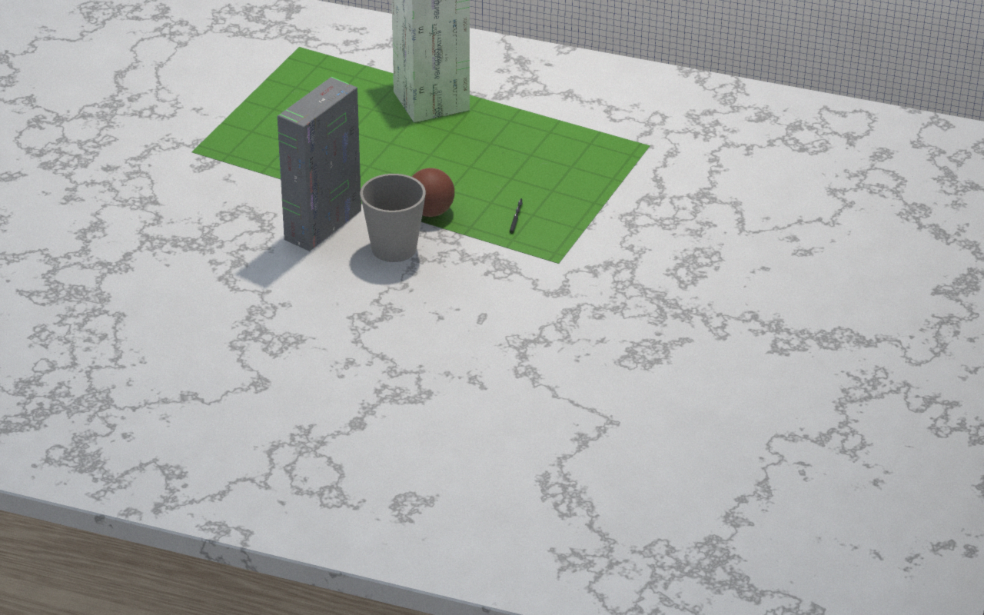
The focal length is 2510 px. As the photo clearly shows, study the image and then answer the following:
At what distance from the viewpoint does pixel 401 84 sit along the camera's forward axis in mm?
3086

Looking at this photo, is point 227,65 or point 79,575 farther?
point 79,575

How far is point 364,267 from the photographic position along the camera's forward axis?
9.347 ft

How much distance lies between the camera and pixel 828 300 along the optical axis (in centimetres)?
280.7

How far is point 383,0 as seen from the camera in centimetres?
348.6

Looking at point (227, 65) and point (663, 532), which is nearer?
point (663, 532)

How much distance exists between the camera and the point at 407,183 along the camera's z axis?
2855 mm

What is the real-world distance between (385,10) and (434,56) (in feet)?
1.605

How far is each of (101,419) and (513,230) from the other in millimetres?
545

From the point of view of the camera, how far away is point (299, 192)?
2827 millimetres

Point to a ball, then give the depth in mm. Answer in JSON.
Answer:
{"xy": [436, 191], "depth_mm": 2886}

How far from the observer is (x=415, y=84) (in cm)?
304.0

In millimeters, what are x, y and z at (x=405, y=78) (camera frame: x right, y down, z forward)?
(-106, -280, 3064)

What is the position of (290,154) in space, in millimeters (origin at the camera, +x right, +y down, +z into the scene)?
(-224, -170, 2801)

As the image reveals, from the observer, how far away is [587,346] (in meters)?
2.742

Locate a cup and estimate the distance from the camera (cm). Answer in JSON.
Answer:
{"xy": [393, 215], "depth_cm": 280.3}

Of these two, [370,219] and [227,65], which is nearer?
[370,219]

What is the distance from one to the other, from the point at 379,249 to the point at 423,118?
0.931 ft

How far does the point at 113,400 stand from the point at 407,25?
62.9cm
